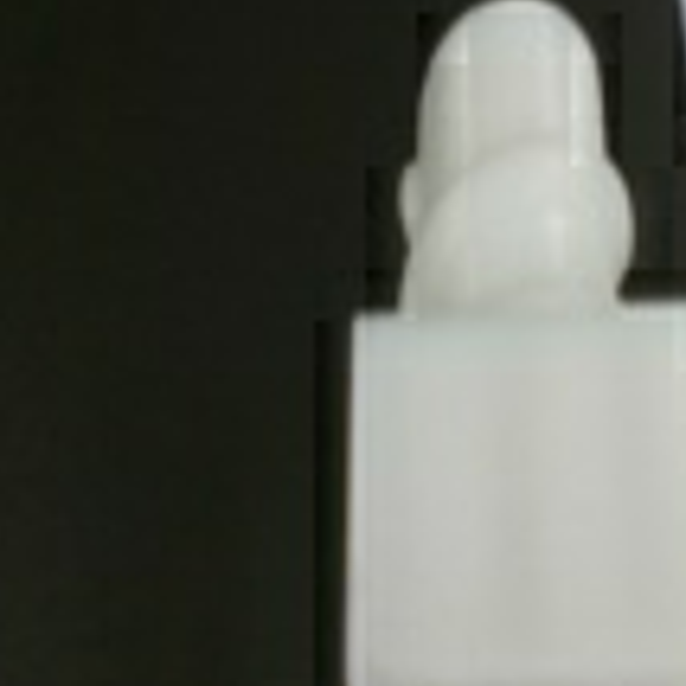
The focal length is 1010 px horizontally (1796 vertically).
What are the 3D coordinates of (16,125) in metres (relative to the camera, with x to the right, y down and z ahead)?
(-0.062, -0.024, 0.203)

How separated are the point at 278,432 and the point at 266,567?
0.045 feet

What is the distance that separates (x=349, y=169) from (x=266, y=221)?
0.016 metres

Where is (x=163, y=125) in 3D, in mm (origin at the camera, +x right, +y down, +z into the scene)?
(-34, -24, 199)

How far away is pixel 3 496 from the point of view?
0.627ft

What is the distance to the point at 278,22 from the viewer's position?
0.199 m

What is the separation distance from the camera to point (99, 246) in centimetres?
19.7

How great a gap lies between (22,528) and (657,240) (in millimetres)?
117

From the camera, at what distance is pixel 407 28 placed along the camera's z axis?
195mm

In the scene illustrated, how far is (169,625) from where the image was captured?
0.600 feet

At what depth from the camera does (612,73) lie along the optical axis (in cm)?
18.8

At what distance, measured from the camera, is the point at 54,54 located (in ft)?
0.671

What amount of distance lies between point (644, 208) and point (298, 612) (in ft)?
0.246

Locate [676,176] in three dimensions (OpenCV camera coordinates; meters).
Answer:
(0.062, -0.017, 0.183)

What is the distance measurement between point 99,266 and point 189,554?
0.118 feet

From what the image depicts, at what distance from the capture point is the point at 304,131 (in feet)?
0.639

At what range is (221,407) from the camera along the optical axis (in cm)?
18.8
